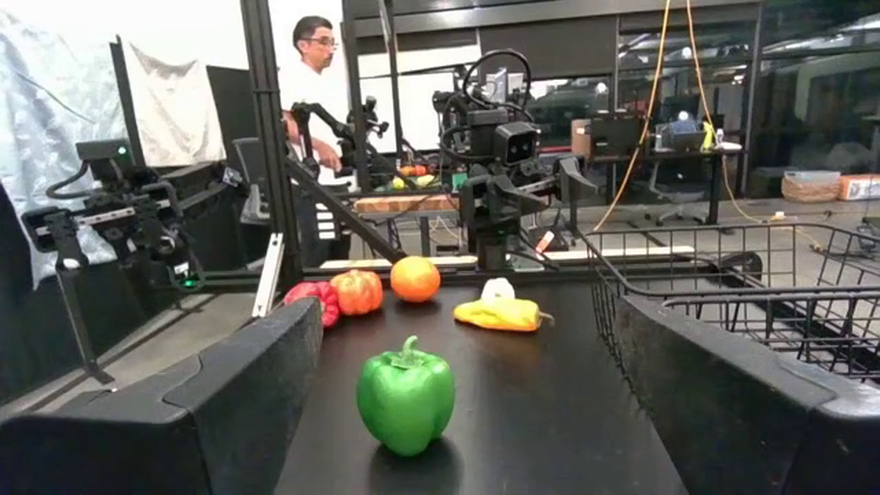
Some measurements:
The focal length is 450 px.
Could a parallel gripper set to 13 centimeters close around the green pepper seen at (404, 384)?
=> yes
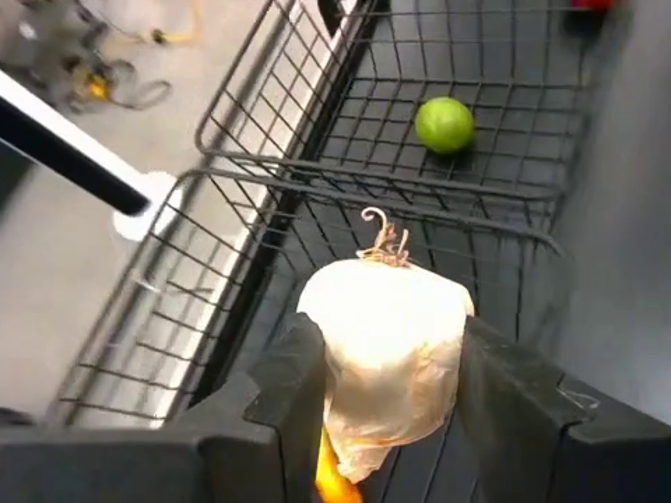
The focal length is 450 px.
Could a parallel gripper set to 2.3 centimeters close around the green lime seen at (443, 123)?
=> no
